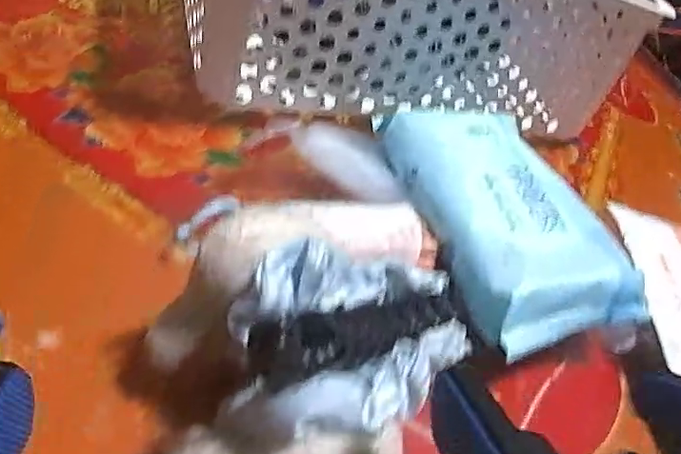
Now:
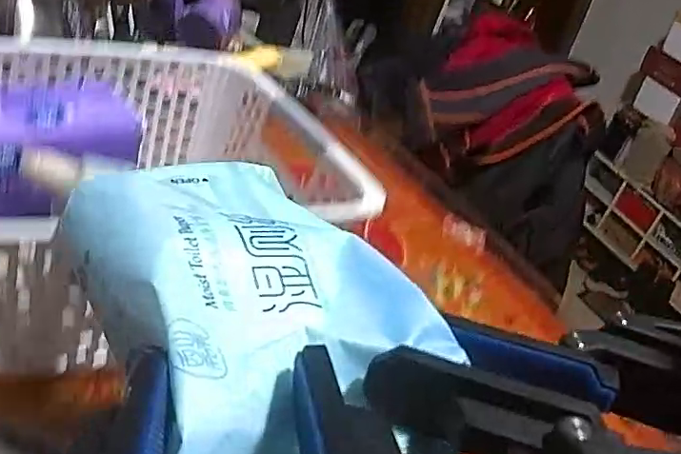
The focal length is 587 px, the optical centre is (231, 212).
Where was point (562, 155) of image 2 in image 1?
out of view
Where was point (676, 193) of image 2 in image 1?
out of view
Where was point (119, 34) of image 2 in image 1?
out of view
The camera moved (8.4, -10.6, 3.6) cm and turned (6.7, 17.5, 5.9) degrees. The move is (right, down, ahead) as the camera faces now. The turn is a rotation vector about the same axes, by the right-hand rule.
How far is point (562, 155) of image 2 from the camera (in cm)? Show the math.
In image 1: out of view, so can't triangulate
Depth by eye ≈ 79.8 cm
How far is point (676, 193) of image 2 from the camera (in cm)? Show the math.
In image 1: out of view, so can't triangulate
Depth by eye ≈ 215.3 cm
